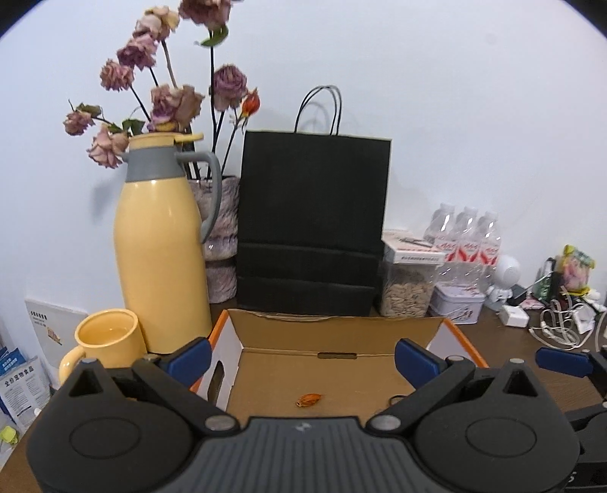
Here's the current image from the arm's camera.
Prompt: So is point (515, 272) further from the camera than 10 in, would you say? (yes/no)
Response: yes

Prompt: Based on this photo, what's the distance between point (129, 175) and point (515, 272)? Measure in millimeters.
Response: Approximately 781 mm.

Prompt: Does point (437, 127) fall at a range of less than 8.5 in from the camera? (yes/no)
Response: no

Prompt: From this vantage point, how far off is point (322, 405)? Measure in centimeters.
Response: That's 31.5 cm.

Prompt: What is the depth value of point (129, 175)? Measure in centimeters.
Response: It's 31.0 cm away.

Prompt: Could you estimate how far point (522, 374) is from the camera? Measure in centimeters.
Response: Close to 7.2 cm.

